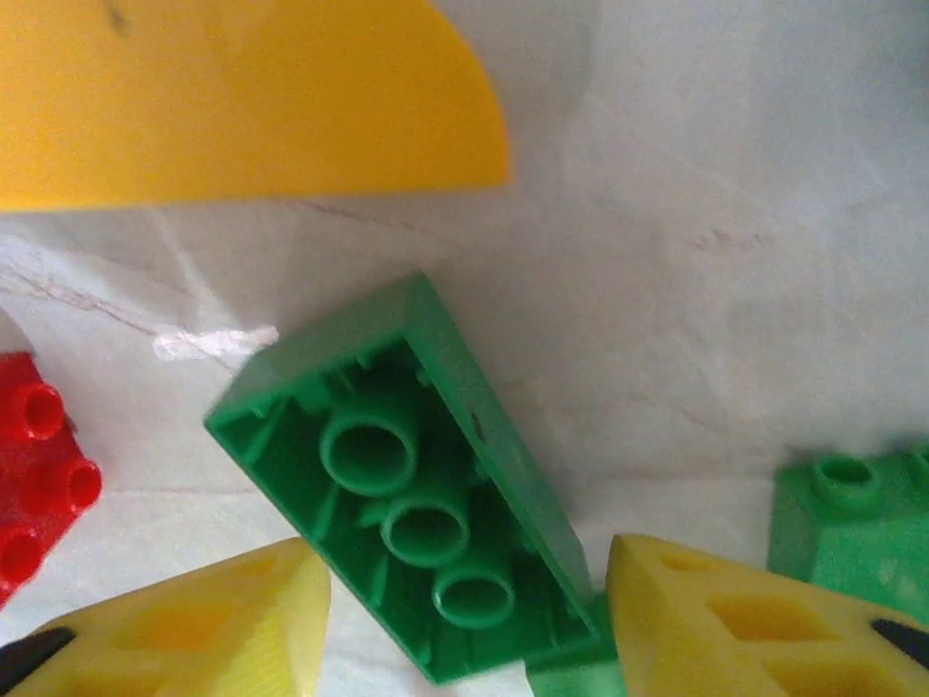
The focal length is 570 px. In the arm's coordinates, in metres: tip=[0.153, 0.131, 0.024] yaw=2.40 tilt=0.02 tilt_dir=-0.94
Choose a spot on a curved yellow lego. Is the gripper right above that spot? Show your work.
Curved yellow lego: at (137, 100)
Where the gripper would land: (466, 565)
Offset right in the picture: about -0.029 m
Offset up in the picture: about 0.070 m
Picture right, in the arm's axes = (cos(yaw), sin(yaw)) = (cos(2.40), sin(2.40)) = (-0.737, 0.675)
Picture up, in the arm's axes = (-sin(yaw), cos(yaw)) = (-0.675, -0.737)
Move = offset right * picture right + offset up * picture up = -0.029 * (-0.737, 0.675) + 0.070 * (-0.675, -0.737) = (-0.026, -0.071) m
New position = tip + move = (0.153, 0.131) + (-0.026, -0.071) = (0.127, 0.060) m
Distance to move = sqrt((-0.026)^2 + (-0.071)^2) = 0.076 m
Lined up (within 0.02 m)? 0.076 >= 0.02, so no
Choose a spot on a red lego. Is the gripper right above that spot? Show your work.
Red lego: at (50, 482)
Where the gripper would land: (466, 565)
Offset right in the picture: about -0.071 m
Offset up in the picture: about 0.011 m
Picture right, in the arm's axes = (cos(yaw), sin(yaw)) = (cos(2.40), sin(2.40)) = (-0.737, 0.675)
Picture up, in the arm's axes = (-sin(yaw), cos(yaw)) = (-0.675, -0.737)
Move = offset right * picture right + offset up * picture up = -0.071 * (-0.737, 0.675) + 0.011 * (-0.675, -0.737) = (0.045, -0.056) m
New position = tip + move = (0.153, 0.131) + (0.045, -0.056) = (0.198, 0.075) m
Distance to move = sqrt(0.045^2 + (-0.056)^2) = 0.072 m
Lined up (within 0.02 m)? 0.072 >= 0.02, so no
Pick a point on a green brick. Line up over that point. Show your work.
Green brick: at (366, 421)
Where the gripper would land: (466, 565)
Offset right in the picture: about -0.014 m
Offset up in the picture: about 0.031 m
Picture right, in the arm's axes = (cos(yaw), sin(yaw)) = (cos(2.40), sin(2.40)) = (-0.737, 0.675)
Picture up, in the arm's axes = (-sin(yaw), cos(yaw)) = (-0.675, -0.737)
Move = offset right * picture right + offset up * picture up = -0.014 * (-0.737, 0.675) + 0.031 * (-0.675, -0.737) = (-0.011, -0.032) m
New position = tip + move = (0.153, 0.131) + (-0.011, -0.032) = (0.142, 0.099) m
Distance to move = sqrt((-0.011)^2 + (-0.032)^2) = 0.034 m
Lined up before moving (within 0.02 m)? 0.034 >= 0.02, so no
